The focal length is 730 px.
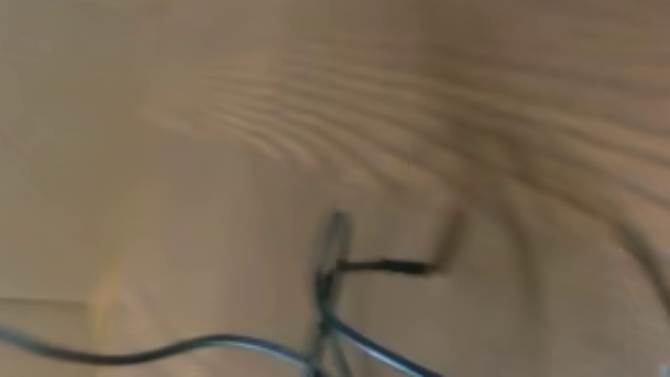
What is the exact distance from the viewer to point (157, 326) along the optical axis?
74.7cm

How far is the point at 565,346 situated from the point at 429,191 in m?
0.120

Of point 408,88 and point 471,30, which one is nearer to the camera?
point 471,30

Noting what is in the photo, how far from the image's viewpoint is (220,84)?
0.682 meters

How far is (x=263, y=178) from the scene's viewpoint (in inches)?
22.57

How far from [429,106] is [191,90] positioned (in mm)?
411

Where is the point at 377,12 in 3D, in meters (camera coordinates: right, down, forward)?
(0.026, -0.109, 0.458)

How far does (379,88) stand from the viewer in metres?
0.443

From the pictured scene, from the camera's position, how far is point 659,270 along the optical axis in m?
0.263

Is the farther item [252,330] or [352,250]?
[252,330]

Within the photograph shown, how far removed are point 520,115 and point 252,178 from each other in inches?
11.72

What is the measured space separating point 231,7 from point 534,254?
456 mm

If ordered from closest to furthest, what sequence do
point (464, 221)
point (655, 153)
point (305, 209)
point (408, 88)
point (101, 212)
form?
point (655, 153), point (464, 221), point (408, 88), point (305, 209), point (101, 212)

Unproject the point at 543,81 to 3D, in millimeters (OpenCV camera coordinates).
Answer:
(93, -47, 327)

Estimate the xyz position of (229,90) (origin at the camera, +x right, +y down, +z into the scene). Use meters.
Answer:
(-0.096, -0.088, 0.663)

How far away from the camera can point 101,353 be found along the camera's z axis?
93.5 centimetres

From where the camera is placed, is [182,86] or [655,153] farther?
[182,86]

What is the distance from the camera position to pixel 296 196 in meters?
0.519

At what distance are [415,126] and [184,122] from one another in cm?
41.0

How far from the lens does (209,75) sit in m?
0.717

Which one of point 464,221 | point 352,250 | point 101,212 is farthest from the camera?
point 101,212

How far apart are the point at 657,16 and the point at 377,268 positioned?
0.204 metres

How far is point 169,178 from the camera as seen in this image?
782mm
